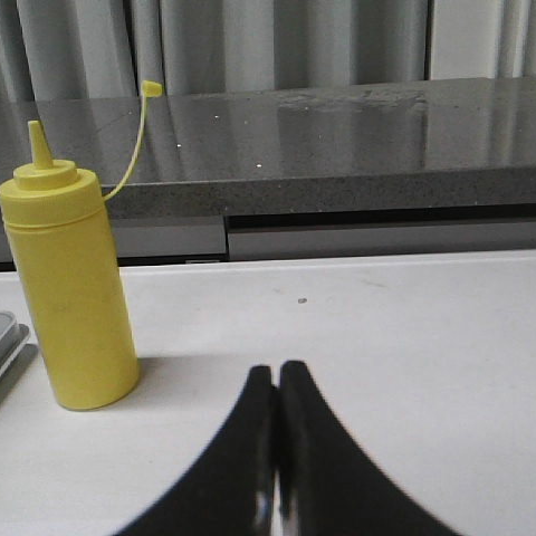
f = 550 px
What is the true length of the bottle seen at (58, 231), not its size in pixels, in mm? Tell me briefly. In real life, the bottle seen at (58, 231) is about 200mm long.
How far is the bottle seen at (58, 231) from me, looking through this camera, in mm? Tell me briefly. The bottle seen at (58, 231) lies at roughly 337mm from the camera.
